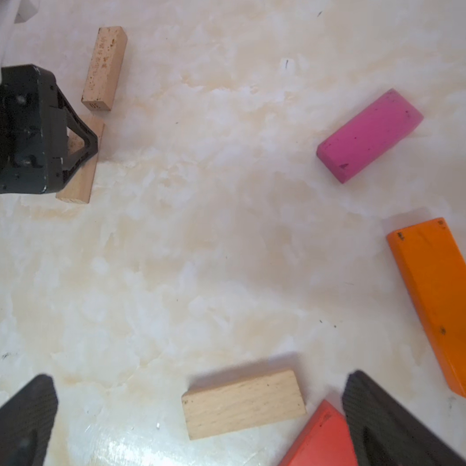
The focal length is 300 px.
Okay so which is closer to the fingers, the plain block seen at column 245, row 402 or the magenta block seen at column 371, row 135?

Go with the plain block.

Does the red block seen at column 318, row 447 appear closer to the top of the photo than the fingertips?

No.

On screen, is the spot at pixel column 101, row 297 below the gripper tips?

No.

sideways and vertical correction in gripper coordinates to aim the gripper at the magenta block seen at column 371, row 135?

Move 117 mm right and 47 mm up.

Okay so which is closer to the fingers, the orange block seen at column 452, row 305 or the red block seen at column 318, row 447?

Go with the red block.

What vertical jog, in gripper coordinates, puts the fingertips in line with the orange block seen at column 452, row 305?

Go 27 mm down.

